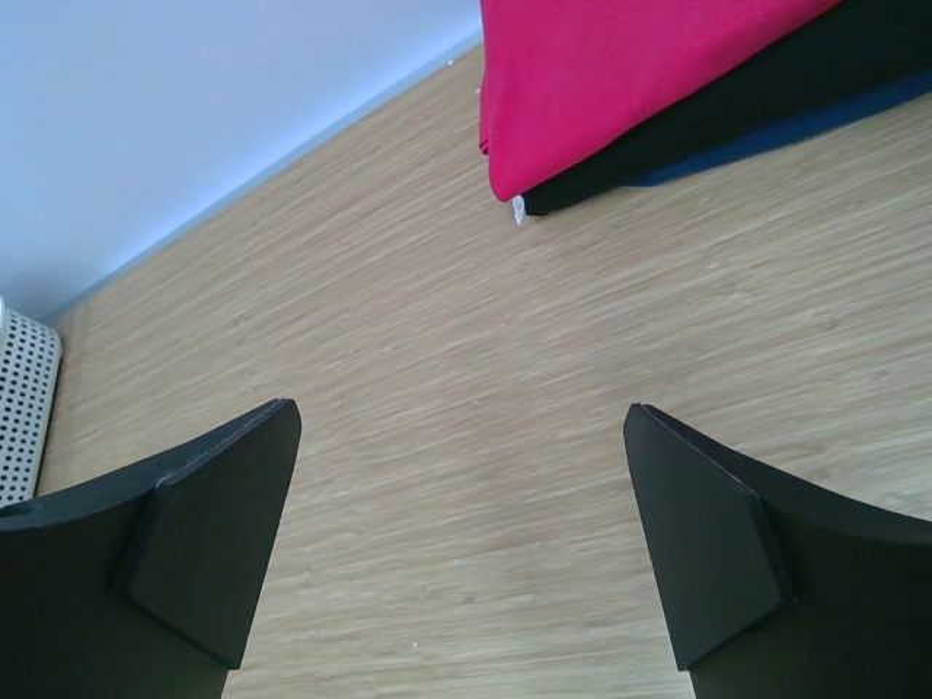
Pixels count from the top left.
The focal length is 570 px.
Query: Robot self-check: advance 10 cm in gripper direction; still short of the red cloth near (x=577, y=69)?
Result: Yes
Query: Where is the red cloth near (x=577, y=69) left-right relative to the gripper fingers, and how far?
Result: Right by 7 cm
